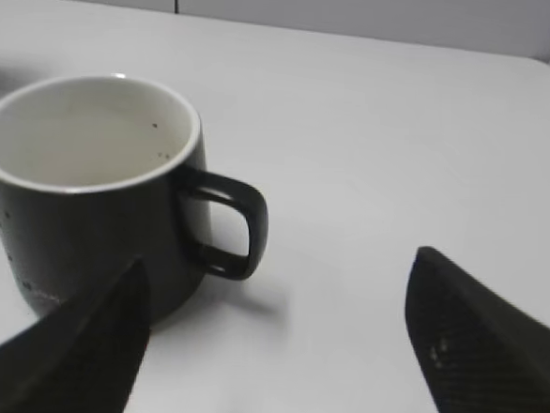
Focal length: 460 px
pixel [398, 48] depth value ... 461 mm
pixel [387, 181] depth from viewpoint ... 307 mm
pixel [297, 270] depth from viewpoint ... 245 mm
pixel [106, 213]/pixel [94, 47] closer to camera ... pixel [106, 213]
